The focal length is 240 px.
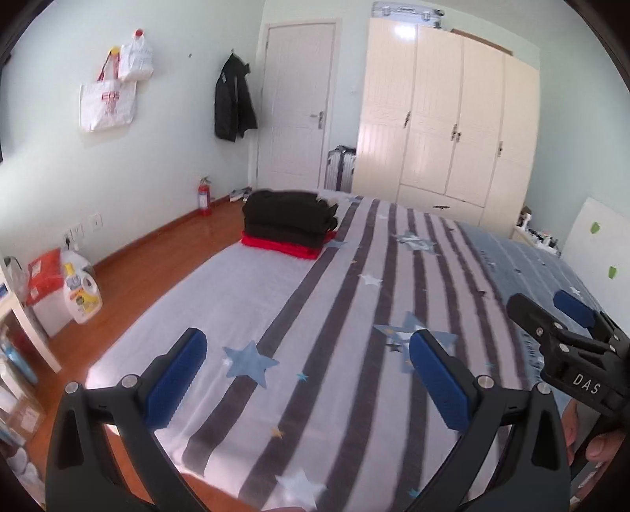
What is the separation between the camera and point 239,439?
0.28 metres

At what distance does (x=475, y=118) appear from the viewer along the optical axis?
1341 millimetres

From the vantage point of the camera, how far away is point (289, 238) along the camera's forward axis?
0.73 meters

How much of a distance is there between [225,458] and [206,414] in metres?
0.08

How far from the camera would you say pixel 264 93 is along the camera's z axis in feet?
7.47

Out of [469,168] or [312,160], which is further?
[312,160]

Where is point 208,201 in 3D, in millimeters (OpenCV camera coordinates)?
(-951, -545, 2110)

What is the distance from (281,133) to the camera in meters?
2.46

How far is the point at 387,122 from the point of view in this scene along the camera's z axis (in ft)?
5.32

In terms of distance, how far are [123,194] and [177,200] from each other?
582mm

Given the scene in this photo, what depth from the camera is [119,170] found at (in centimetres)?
118.5

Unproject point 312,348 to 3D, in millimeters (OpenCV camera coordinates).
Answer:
(7, 174, 448)

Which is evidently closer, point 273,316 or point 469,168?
point 273,316

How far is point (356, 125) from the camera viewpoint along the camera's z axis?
2.17 m

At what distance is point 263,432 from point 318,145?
2573mm

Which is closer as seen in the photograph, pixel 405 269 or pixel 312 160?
pixel 405 269

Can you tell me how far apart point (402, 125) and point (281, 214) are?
1497mm

